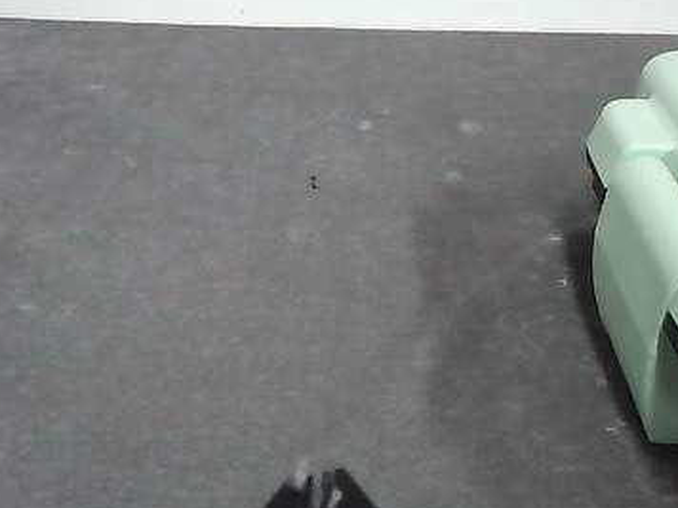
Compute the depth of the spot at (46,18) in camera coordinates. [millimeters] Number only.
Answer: 702
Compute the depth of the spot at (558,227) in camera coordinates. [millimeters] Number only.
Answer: 428
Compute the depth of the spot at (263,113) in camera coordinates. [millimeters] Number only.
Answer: 547
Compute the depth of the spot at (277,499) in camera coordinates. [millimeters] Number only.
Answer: 110
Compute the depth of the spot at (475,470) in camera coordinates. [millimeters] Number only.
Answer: 286
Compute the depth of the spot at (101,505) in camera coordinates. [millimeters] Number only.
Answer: 269
